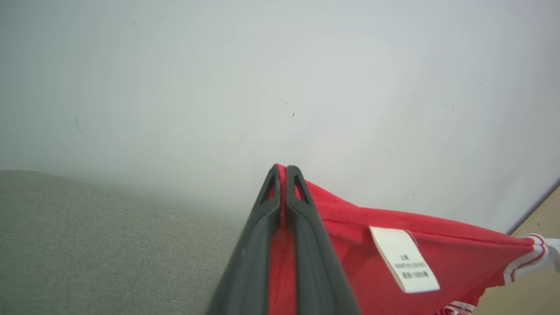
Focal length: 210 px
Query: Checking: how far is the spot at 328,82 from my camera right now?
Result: 44.2 centimeters, roughly.
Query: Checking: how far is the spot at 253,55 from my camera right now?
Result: 39.2 centimeters, roughly.
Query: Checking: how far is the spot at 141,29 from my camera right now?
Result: 33.3 centimeters, roughly.
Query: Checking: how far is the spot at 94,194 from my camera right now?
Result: 33.3 centimeters, roughly.
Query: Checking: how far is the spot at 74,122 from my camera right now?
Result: 36.3 centimeters, roughly.
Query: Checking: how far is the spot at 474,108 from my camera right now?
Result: 54.7 centimeters, roughly.
